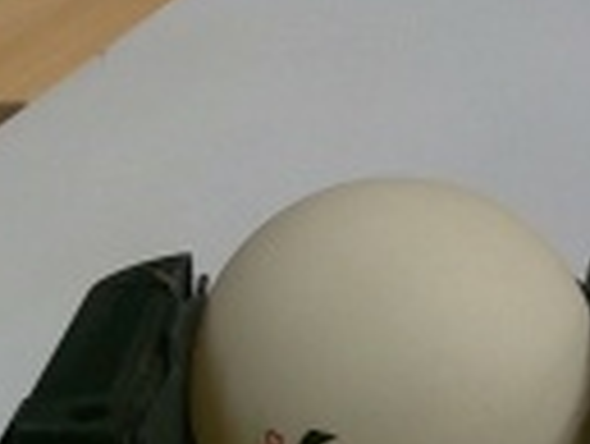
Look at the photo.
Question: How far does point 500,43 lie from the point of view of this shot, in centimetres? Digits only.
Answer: 44.3

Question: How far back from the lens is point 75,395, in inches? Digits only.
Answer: 3.0

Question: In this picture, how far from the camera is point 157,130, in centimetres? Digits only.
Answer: 38.8

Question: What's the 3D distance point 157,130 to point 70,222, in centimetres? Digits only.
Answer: 5.8

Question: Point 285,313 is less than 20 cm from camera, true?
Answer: yes

